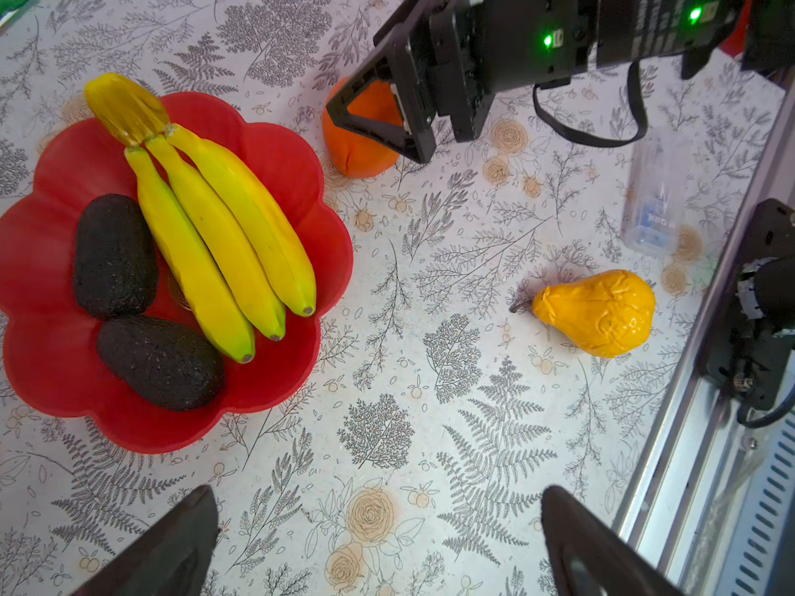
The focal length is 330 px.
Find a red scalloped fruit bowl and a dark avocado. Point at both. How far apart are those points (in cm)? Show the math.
Red scalloped fruit bowl: at (60, 377), depth ≈ 23.4 cm
Dark avocado: at (116, 265), depth ≈ 24.3 cm
Difference in the image plane ≈ 8.1 cm
Depth difference = 24.3 - 23.4 = 0.9 cm
Distance = sqrt(difference in the image plane^2 + depth difference^2) = sqrt(8.1^2 + 0.9^2) = 8.1 cm
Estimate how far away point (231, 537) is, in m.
0.257
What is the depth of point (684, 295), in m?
0.326
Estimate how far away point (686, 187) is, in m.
0.347
